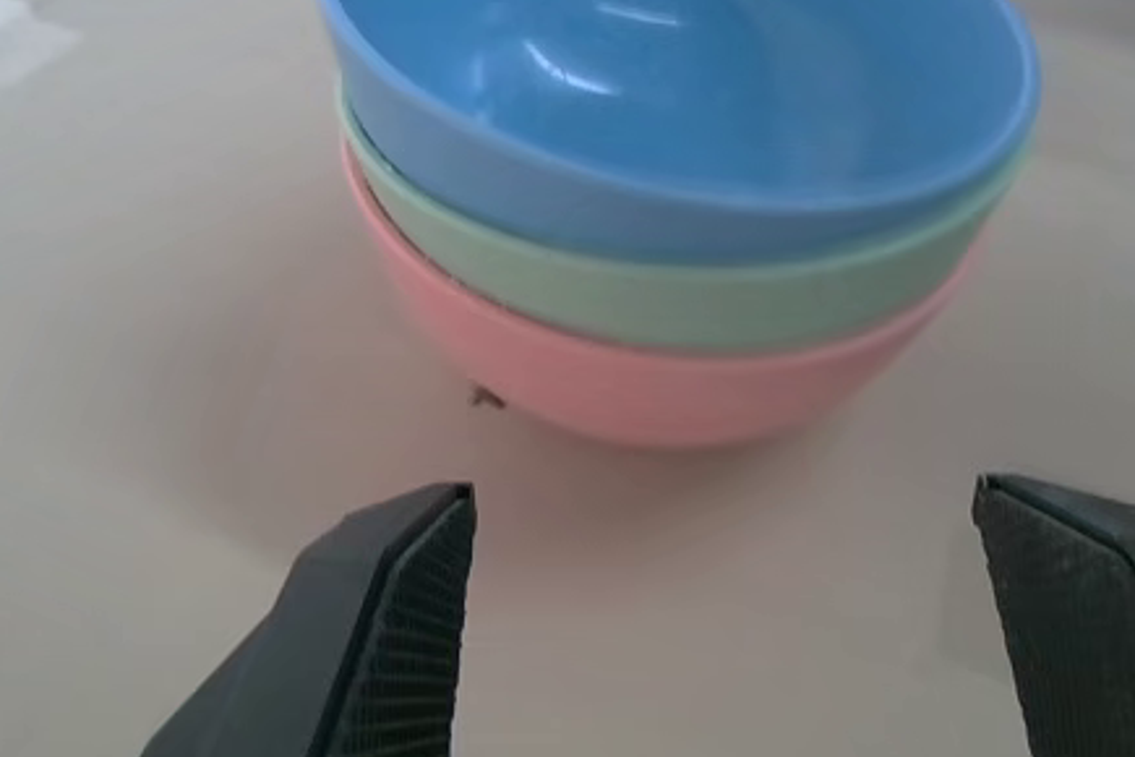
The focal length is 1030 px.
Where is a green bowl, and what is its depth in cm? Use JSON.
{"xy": [729, 309], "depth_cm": 17.3}
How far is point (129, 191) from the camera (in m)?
0.28
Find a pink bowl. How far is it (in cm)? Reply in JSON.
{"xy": [630, 395], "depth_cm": 19.3}
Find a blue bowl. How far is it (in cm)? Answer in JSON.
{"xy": [624, 43], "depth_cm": 26.4}
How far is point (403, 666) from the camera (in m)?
0.07
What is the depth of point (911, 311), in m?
0.20
